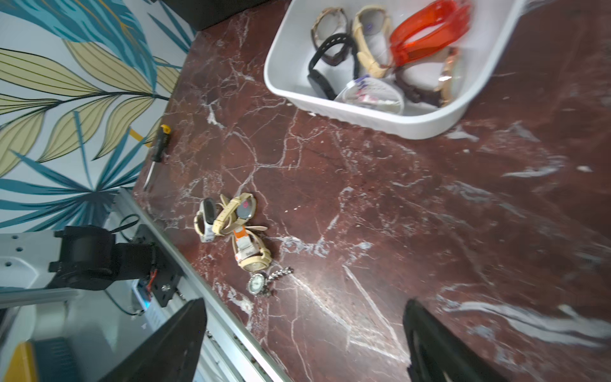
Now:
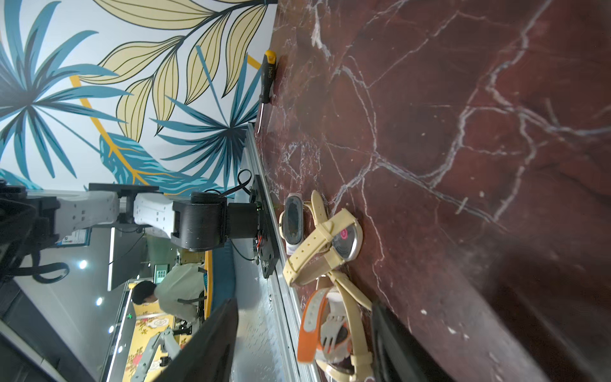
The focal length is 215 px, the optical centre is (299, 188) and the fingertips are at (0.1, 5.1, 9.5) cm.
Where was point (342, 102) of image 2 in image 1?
[234, 147]
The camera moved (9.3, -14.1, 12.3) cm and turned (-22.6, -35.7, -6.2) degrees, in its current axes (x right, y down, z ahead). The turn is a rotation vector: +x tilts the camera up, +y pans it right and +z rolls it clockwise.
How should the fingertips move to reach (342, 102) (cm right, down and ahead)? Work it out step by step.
In image 1: (234, 147)
Lens distortion: small
With the camera's turn undone = (234, 147) rotated by (22.6, 35.7, 6.2) degrees = (387, 41)
Parallax in y = 41 - 102 = -61 px
Pixels from centre = 41 - 188 = -147 px
Depth = (focal length × move down - pixels from centre × move ahead) / parallax = (215 × (-14.1) - (-147) × 12.3) / (-61) = (-3031.5 - (-1808.1)) / (-61) = -1223.4 / (-61) = 20.1 cm
Right of the camera ≈ 3.9 cm
Down from the camera ≈ -7.4 cm
From the fingertips = (right, down, depth) - fingertips = (3.9, -7.4, 20.1) - (0.1, 5.1, 9.5) = (3.8, -12.5, 10.6) cm
If I closed now, would that point be between the fingertips? no
